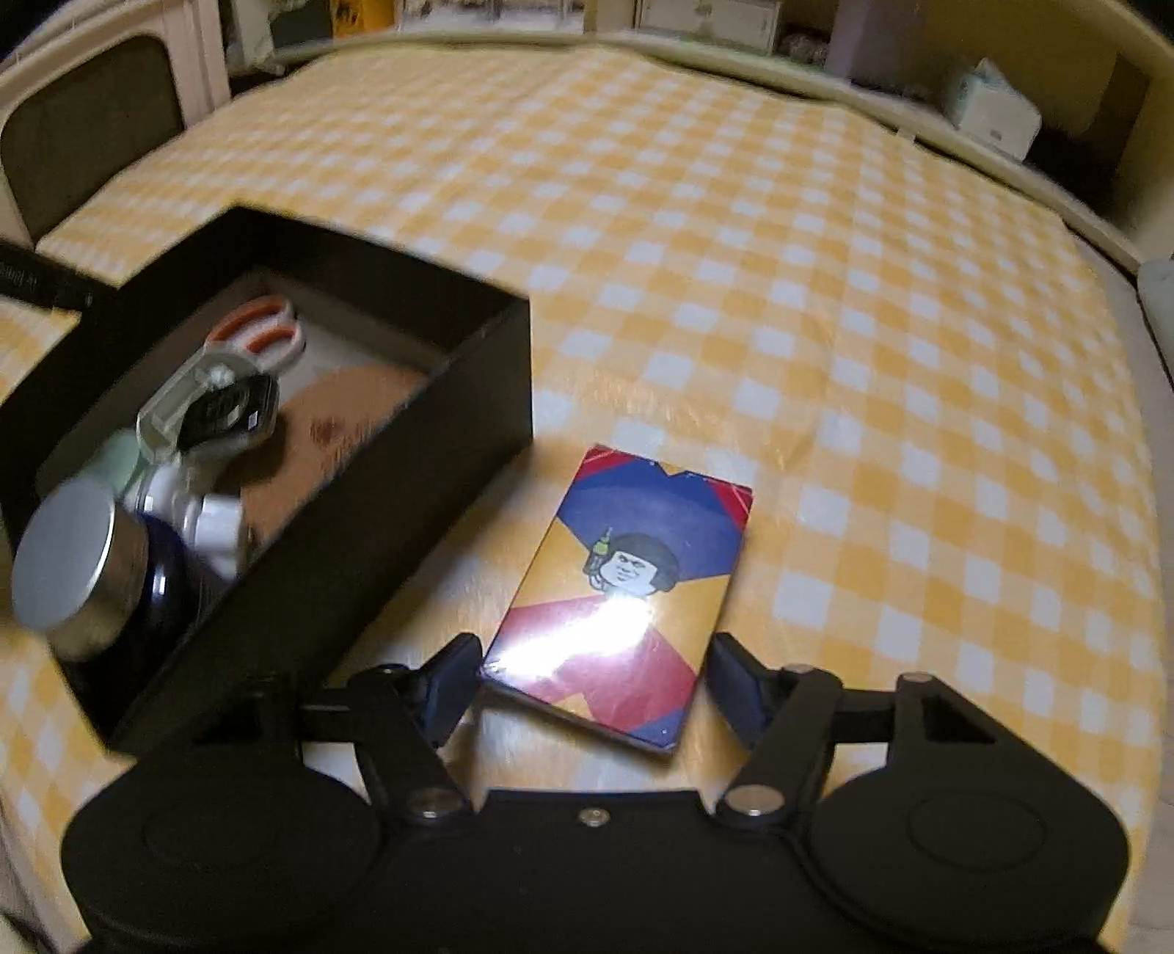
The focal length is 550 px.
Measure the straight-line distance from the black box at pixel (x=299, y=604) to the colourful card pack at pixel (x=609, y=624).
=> 8.2 cm
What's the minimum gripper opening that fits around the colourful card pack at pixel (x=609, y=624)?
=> 4.9 cm
